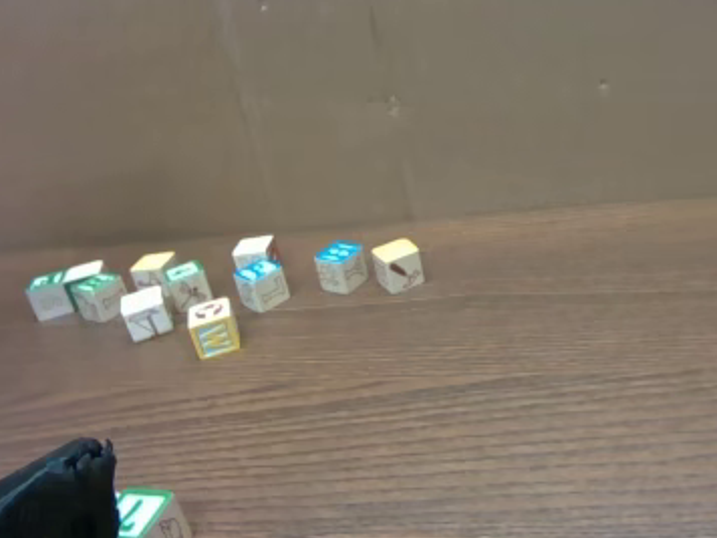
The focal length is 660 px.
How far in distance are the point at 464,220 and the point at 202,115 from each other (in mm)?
283

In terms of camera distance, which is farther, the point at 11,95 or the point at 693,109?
the point at 11,95

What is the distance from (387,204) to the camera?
2.173 feet

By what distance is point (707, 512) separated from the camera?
280 millimetres

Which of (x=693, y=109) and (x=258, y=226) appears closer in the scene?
(x=693, y=109)

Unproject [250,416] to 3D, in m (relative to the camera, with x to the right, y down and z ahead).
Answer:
(-0.065, 0.092, 0.431)

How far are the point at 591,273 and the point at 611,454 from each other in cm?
19.2

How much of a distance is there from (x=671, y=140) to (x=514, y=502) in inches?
15.14

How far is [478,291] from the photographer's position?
1.655 feet

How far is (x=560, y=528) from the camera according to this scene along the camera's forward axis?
0.969 ft

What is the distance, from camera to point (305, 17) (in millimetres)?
597

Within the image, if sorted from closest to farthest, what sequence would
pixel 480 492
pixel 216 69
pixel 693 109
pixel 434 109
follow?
pixel 480 492, pixel 693 109, pixel 434 109, pixel 216 69

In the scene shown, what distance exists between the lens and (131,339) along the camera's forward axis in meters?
0.556

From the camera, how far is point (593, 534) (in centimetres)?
28.8

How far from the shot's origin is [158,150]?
716 millimetres

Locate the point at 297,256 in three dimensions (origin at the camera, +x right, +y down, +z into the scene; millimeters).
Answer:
(-55, -12, 637)

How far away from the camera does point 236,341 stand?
1.660 ft

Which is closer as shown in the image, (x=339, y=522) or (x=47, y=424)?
(x=339, y=522)

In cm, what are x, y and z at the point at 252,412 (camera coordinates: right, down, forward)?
(-6.4, 9.0, 43.5)

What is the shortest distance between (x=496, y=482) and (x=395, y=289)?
0.224 m

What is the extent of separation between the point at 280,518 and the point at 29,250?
2.008ft

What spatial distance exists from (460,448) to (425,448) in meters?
0.019

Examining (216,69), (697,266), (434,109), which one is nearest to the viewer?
(697,266)
